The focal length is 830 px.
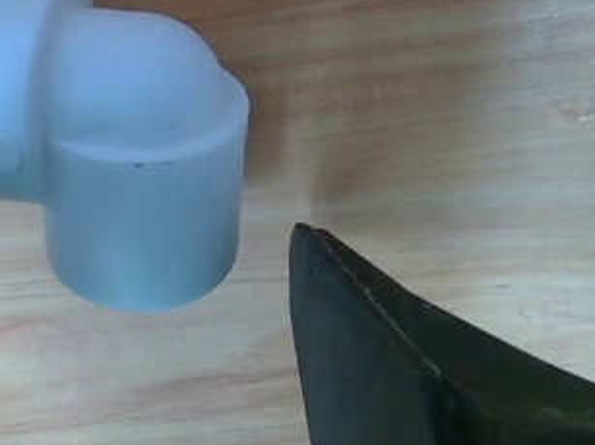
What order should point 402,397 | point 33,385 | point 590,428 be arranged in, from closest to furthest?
point 590,428
point 402,397
point 33,385

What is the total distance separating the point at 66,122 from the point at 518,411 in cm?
6.9

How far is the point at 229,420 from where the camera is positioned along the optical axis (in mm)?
196

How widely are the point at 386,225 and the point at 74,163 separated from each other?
0.215 feet

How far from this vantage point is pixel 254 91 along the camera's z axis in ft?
0.475

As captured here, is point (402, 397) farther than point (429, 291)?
No

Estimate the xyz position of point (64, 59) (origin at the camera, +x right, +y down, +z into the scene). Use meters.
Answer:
(-0.032, -0.023, 0.111)

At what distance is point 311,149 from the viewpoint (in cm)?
15.1

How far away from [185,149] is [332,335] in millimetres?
32

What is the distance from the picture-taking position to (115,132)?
0.114 meters

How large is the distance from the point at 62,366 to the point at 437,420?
0.131m

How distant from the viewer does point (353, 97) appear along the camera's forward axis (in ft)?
0.473

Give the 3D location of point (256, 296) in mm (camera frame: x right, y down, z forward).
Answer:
(-9, 15, 173)

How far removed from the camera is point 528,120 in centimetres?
14.5

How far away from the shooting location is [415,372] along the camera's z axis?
0.283ft

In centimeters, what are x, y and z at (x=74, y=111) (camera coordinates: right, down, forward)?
(-3.1, -1.5, 11.2)

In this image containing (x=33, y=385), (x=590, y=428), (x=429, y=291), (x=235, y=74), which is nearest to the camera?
(x=590, y=428)

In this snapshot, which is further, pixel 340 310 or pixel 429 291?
pixel 429 291

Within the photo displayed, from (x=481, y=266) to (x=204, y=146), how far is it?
0.067 metres

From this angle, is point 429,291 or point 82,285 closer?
point 82,285

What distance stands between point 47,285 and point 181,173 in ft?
0.240

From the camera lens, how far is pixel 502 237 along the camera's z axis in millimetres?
159

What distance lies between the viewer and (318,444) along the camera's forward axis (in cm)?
13.2
